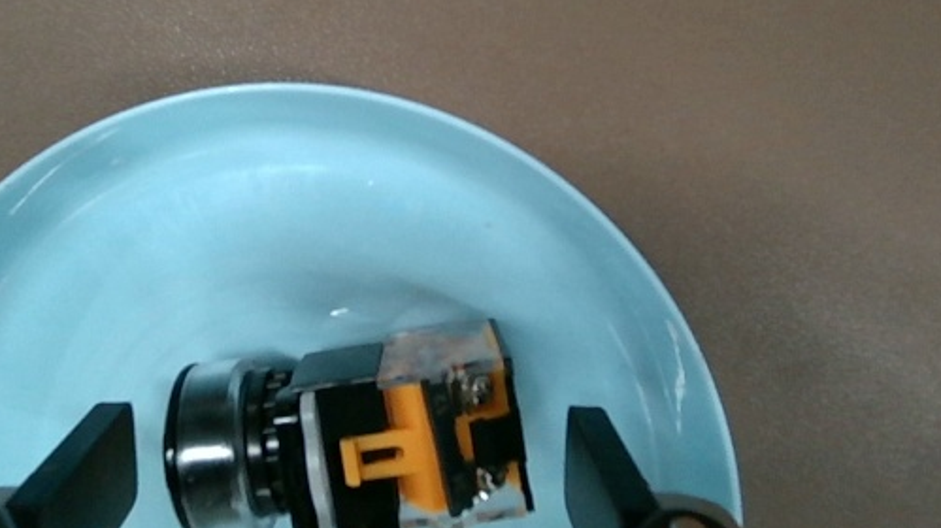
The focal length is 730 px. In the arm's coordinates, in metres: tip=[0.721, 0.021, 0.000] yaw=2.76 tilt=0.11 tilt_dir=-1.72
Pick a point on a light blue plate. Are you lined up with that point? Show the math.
Light blue plate: at (270, 217)
Where the gripper would land: (350, 446)
Error right in the picture ≈ -0.015 m
Error up in the picture ≈ 0.052 m
Picture right, in the arm's axes = (cos(yaw), sin(yaw)) = (cos(2.76), sin(2.76)) = (-0.928, 0.372)
Picture up, in the arm's axes = (-sin(yaw), cos(yaw)) = (-0.372, -0.928)
Move = error right × picture right + error up × picture up = -0.015 × (-0.928, 0.372) + 0.052 × (-0.372, -0.928) = (-0.005, -0.054) m
New position = tip + move = (0.721, 0.021) + (-0.005, -0.054) = (0.716, -0.033) m
Length of the move = √((-0.005)² + (-0.054)²) = 0.054 m
Lined up (within 0.02 m)? 0.054 ≥ 0.02, so no
